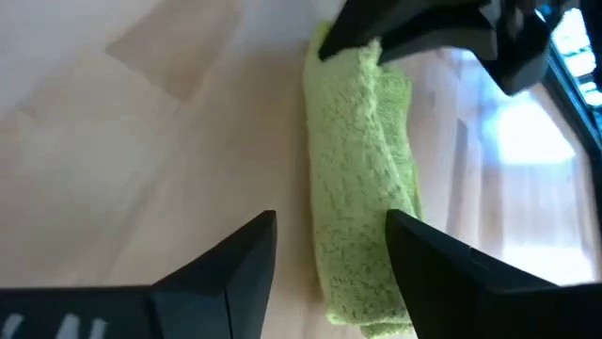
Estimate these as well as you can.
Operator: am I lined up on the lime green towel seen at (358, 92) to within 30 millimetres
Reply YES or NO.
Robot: NO
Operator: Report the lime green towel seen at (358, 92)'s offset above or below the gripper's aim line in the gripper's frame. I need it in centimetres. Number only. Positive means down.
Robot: -4
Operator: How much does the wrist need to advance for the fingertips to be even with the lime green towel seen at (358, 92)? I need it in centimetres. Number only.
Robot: 5
